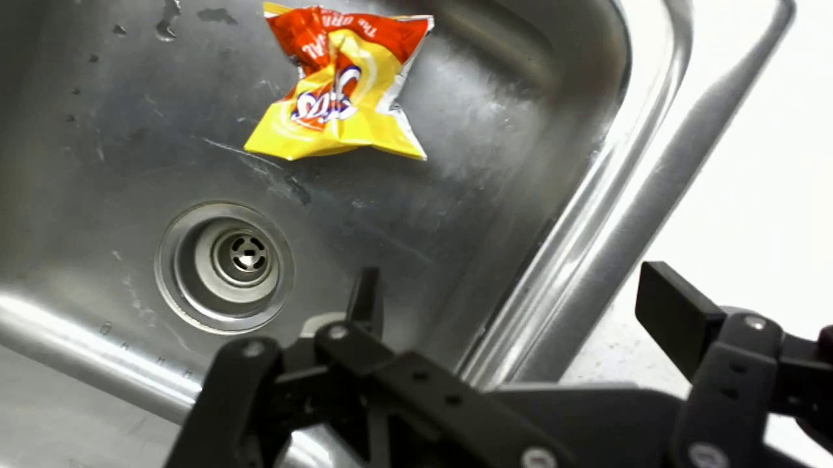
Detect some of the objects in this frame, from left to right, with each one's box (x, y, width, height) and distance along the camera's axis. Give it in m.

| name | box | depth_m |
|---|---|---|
| stainless steel sink | [0, 0, 793, 467] | 0.397 |
| yellow red chip bag | [244, 3, 189, 157] | 0.307 |

